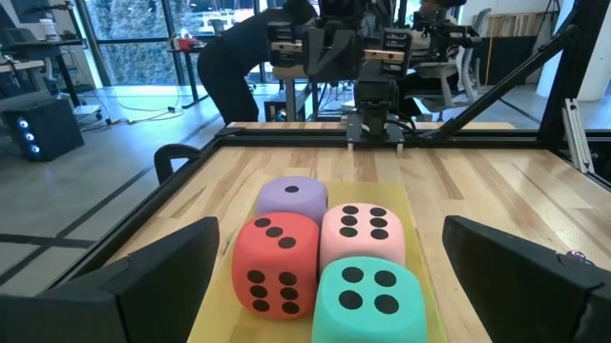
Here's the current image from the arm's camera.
Input: Scanning the photo from top to bottom, do you reach the purple die at pixel (293, 194) after the dice at pixel (369, 311)?
Output: No
Input: Which direction, left or right, do you sweep the pink die at pixel (361, 232) to get it farther from the gripper, as the camera sees it?
Output: Right
Input: To push the pink die at pixel (361, 232) toward the gripper, which side of it should your hand go on, left or right, as seen from the camera?
Output: Right
Input: Moving straight at a fixed speed, which of the purple die at pixel (293, 194) or the dice at pixel (369, 311) would take the camera fewer seconds to touch?
Output: The dice
